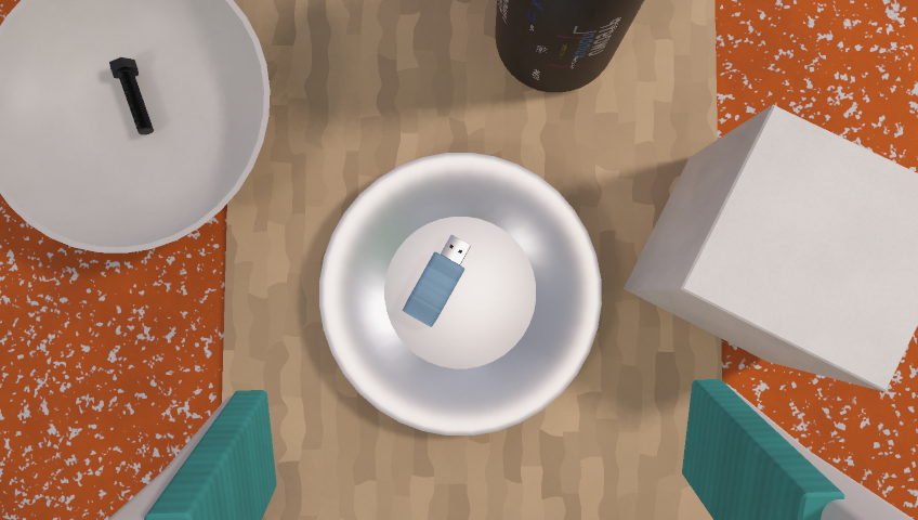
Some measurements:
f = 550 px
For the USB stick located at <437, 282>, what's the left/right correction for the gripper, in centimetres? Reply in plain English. Seen from the wrist camera, the USB stick located at <437, 282> is offset from the fingertips by 1.0 centimetres to the left.
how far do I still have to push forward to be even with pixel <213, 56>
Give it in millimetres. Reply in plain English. Pixel <213, 56> lies ahead of the gripper tips, along the gripper axis, by 207 millimetres.
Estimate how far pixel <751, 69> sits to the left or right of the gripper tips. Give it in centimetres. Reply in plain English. Taken left-right from the claw, pixel <751, 69> is located 16.2 centimetres to the right.
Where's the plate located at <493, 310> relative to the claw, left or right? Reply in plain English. Relative to my fingers, the plate located at <493, 310> is on my right.
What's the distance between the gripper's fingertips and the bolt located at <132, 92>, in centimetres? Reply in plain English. Right now, the bolt located at <132, 92> is 27.9 centimetres from the gripper tips.
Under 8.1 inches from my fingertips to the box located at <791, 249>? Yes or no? yes
